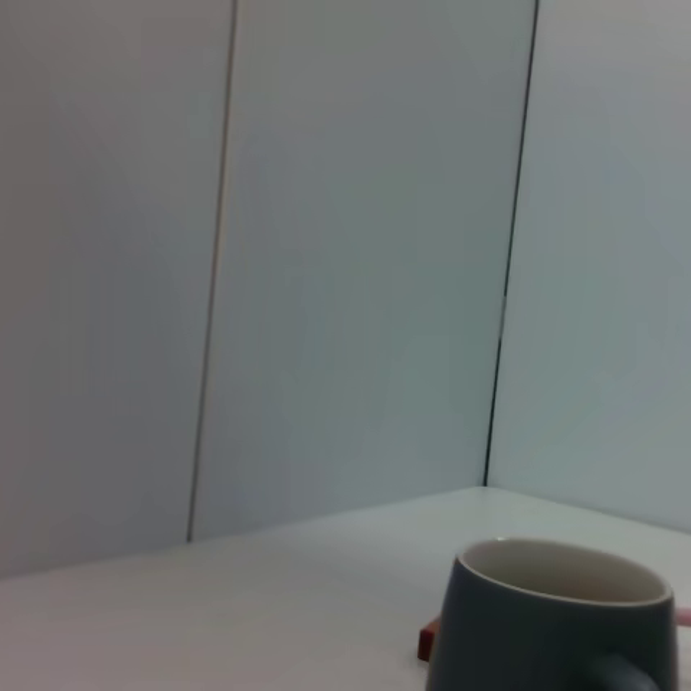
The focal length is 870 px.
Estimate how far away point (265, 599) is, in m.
0.520
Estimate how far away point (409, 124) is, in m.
0.768
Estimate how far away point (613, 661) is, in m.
0.275
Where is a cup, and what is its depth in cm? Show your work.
Location: (543, 615)
Opposite edges: (442, 614), (674, 614)
Size in pixels = 674 - 442 = 232 px
Real size ≈ 7.9 cm
Depth = focal length * real size / size in pixels = 870 * 7.9 / 232 = 29.6 cm
